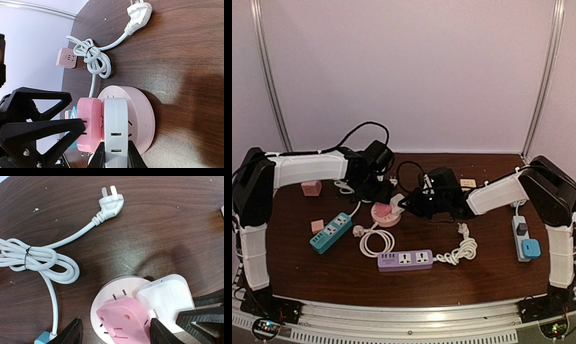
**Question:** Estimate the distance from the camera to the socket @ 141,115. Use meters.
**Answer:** 0.12

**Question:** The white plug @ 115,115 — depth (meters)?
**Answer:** 0.08

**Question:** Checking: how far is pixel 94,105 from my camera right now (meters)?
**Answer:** 0.12

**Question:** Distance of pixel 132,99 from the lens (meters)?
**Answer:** 0.12

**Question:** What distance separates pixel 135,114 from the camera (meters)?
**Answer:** 0.11

